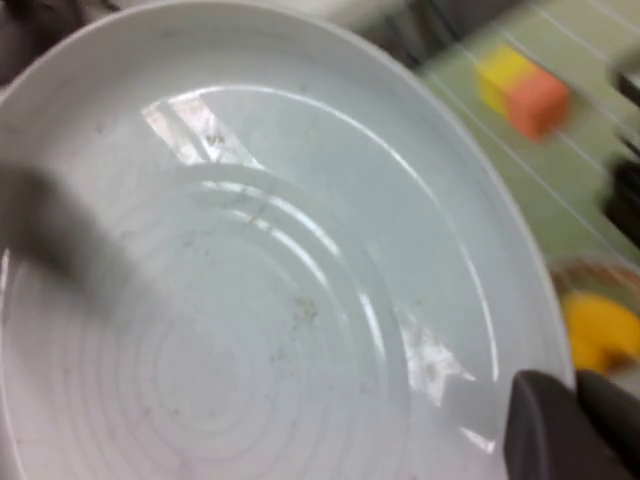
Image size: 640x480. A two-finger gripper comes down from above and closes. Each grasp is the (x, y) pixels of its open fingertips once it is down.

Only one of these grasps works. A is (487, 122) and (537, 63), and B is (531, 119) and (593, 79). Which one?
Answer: A

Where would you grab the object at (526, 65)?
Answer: [[472, 109], [577, 88]]

